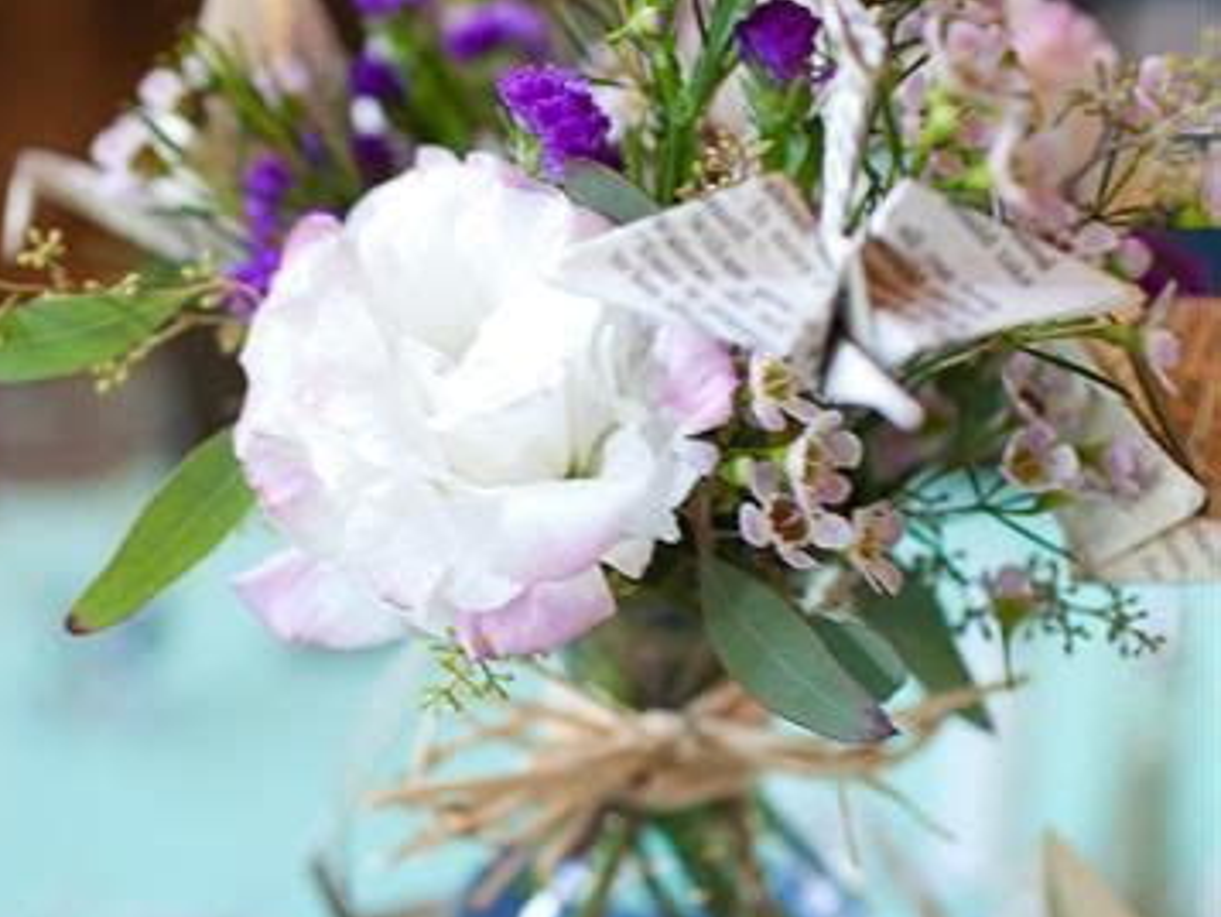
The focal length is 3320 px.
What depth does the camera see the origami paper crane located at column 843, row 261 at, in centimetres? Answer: 50.4cm
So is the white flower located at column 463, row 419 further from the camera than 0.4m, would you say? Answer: yep
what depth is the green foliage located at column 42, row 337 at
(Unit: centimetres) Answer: 59.5cm
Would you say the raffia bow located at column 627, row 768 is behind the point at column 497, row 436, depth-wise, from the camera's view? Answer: yep
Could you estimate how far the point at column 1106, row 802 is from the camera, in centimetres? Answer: 84.6cm
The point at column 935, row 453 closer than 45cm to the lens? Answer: nope
